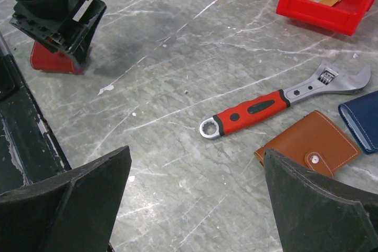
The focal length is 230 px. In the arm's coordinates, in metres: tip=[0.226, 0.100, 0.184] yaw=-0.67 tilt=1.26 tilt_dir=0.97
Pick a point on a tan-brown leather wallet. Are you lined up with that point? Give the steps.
Tan-brown leather wallet: pixel (308, 142)
Spot straight below the gripper: (226, 187)
Error right in the picture ≈ 0.110 m
Error up in the picture ≈ 0.050 m
Picture right, in the arm's axes = (cos(yaw), sin(yaw)) = (cos(-0.67), sin(-0.67)) = (0.784, -0.621)
Picture up, in the arm's axes = (-sin(yaw), cos(yaw)) = (0.621, 0.784)
Move = error right × picture right + error up × picture up = 0.110 × (0.784, -0.621) + 0.050 × (0.621, 0.784) = (0.117, -0.029) m
New position = tip + move = (0.226, 0.100) + (0.117, -0.029) = (0.343, 0.071) m
Length of the move = √(0.117² + (-0.029)²) = 0.121 m
Lined up (within 0.02 m)? 0.121 ≥ 0.02, so no
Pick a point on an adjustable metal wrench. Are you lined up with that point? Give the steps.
Adjustable metal wrench: pixel (276, 104)
Spot straight below the gripper: (226, 187)
Error right in the picture ≈ 0.076 m
Error up in the picture ≈ 0.110 m
Picture right, in the arm's axes = (cos(yaw), sin(yaw)) = (cos(-0.67), sin(-0.67)) = (0.784, -0.621)
Picture up, in the arm's axes = (-sin(yaw), cos(yaw)) = (0.621, 0.784)
Move = error right × picture right + error up × picture up = 0.076 × (0.784, -0.621) + 0.110 × (0.621, 0.784) = (0.128, 0.039) m
New position = tip + move = (0.226, 0.100) + (0.128, 0.039) = (0.354, 0.139) m
Length of the move = √(0.128² + 0.039²) = 0.134 m
Lined up (within 0.02 m)? 0.134 ≥ 0.02, so no
